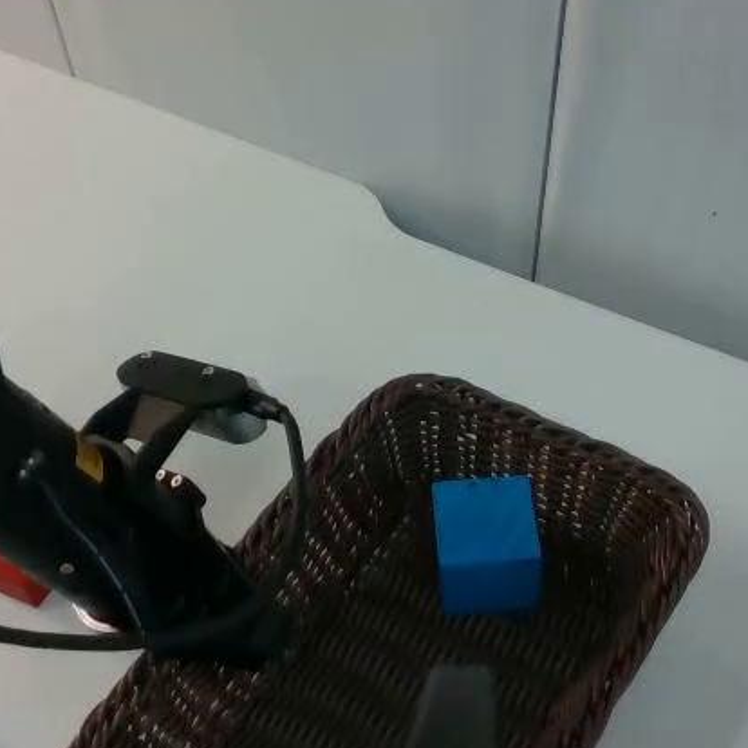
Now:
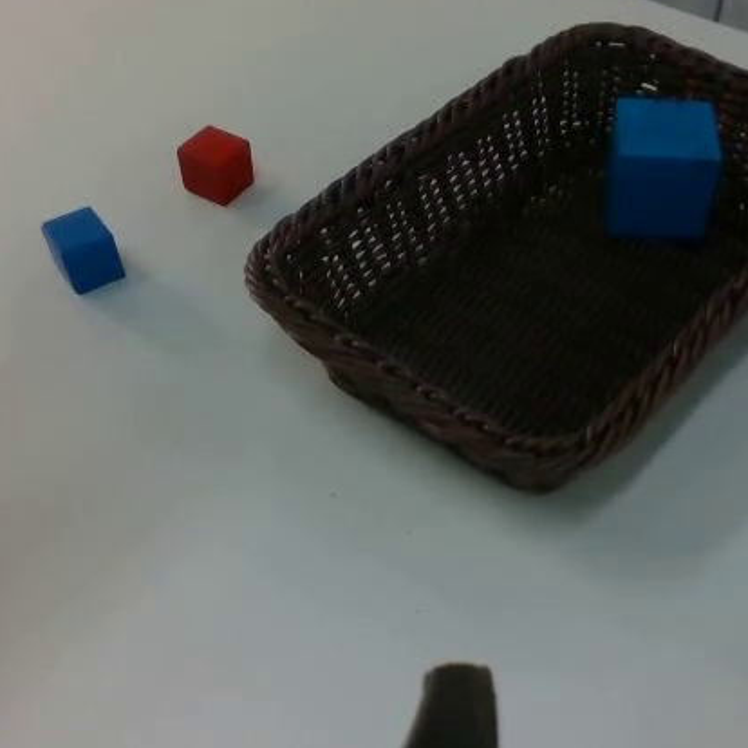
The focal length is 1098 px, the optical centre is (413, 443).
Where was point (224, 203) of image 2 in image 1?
[35, 603]
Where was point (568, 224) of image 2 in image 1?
[402, 598]
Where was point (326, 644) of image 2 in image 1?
out of view
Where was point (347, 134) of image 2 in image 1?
hidden
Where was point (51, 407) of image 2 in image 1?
out of view
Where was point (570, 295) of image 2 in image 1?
[410, 699]
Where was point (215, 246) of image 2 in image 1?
[33, 667]
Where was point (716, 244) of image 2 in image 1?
[552, 608]
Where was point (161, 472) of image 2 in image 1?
out of view
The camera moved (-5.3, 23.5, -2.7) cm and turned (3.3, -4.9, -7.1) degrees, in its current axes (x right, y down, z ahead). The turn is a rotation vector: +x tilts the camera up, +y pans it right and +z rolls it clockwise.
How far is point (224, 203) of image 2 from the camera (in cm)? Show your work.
Same point in image 1: (35, 603)
Lens distortion: small
Corrected for the turn = (35, 603) rotated by (-3.3, 4.9, 7.1) degrees = (114, 621)
Shift in y = 621 - 203 = 418 px
Pixels from centre = 621 - 443 = 178 px
Depth = (focal length × move down - pixels from centre × move ahead) / shift = (1098 × 23.5 - 178 × (-2.7)) / 418 = (25803 - (-480.6)) / 418 = 26283.6 / 418 = 62.9 cm
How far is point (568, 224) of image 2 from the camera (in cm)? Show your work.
Same point in image 1: (402, 598)
Lens distortion: small
Corrected for the turn = (402, 598) rotated by (-3.3, 4.9, 7.1) degrees = (473, 667)
Shift in y = 667 - 224 = 443 px
Pixels from centre = 667 - 443 = 224 px
Depth = (focal length × move down - pixels from centre × move ahead) / shift = (1098 × 23.5 - 224 × (-2.7)) / 443 = (25803 - (-604.8)) / 443 = 26407.8 / 443 = 59.6 cm
